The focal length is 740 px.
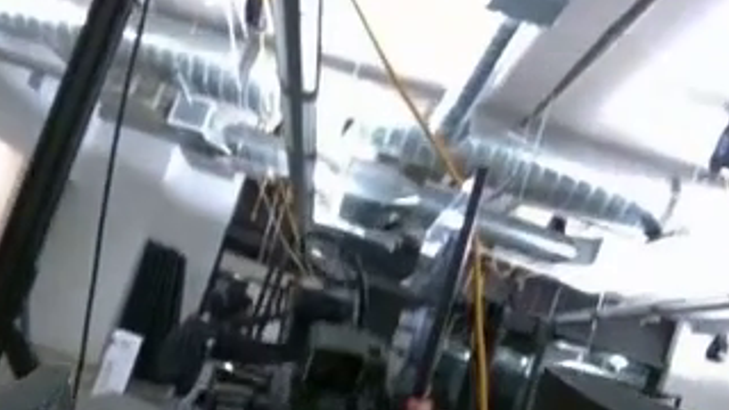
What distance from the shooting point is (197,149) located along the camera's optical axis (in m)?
4.716

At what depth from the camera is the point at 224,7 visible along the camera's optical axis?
3.997 m

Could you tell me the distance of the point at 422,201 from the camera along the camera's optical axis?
198.93 inches

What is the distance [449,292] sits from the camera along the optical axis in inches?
44.66

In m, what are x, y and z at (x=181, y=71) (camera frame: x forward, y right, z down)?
(4.591, -1.153, -0.834)

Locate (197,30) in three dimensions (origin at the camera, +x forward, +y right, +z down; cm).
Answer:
(430.1, -98.2, -101.4)

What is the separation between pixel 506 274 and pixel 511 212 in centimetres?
40.4

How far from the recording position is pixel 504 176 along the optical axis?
4637 mm

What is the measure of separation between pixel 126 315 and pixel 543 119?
267.8 cm

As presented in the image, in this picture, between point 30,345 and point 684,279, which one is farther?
point 684,279

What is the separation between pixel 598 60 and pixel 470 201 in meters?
2.877

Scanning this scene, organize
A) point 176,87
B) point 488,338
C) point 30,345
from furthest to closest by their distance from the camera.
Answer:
point 176,87
point 488,338
point 30,345

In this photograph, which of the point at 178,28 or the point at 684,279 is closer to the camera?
the point at 178,28

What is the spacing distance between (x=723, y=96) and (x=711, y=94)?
4.8 cm

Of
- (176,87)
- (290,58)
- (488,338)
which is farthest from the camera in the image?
(176,87)

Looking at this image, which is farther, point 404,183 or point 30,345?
point 404,183

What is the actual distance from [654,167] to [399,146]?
1.462 meters

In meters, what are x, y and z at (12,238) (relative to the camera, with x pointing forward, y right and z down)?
(0.698, -0.352, 0.031)

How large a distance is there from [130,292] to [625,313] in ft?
10.362

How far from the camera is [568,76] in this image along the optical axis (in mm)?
3995

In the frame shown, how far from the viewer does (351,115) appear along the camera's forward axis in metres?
4.734

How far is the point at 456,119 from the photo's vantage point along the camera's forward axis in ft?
14.372

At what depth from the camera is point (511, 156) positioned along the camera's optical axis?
4.528 meters
